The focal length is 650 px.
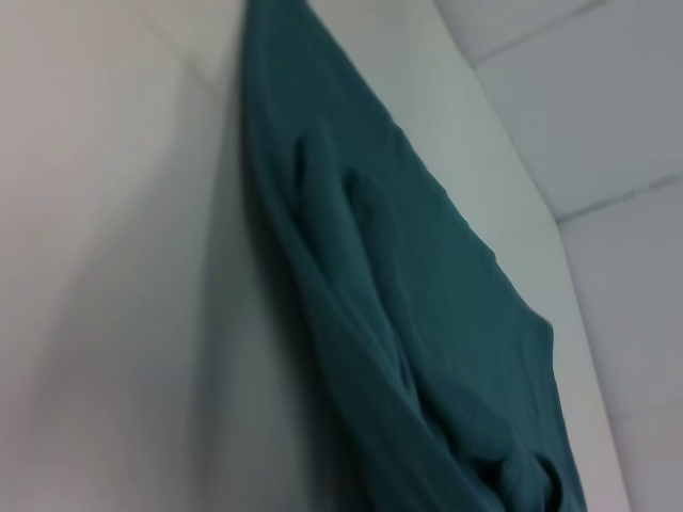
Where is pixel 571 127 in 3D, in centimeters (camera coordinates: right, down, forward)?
(36.2, -20.4, 100.3)

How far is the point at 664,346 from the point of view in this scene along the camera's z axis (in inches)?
36.61

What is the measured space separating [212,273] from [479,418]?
186mm

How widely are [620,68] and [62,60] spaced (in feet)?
2.889

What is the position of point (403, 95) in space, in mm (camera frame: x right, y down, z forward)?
(62, -149, 587)

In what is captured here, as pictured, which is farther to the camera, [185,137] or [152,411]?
[185,137]

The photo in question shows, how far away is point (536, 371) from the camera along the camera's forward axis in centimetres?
65.1

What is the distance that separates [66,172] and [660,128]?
3.232 feet

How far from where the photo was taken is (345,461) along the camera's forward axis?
0.296 m

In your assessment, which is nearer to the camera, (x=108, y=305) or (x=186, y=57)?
(x=108, y=305)

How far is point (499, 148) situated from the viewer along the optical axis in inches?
36.30

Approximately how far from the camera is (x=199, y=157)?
27.9cm

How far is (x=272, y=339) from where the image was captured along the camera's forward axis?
28.0cm

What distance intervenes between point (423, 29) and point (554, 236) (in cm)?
47.9

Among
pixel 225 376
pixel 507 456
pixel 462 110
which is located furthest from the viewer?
pixel 462 110

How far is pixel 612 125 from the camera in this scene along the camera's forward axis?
99.4cm

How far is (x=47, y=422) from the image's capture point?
0.178m

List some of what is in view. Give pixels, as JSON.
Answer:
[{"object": "shirt", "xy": [406, 277]}]
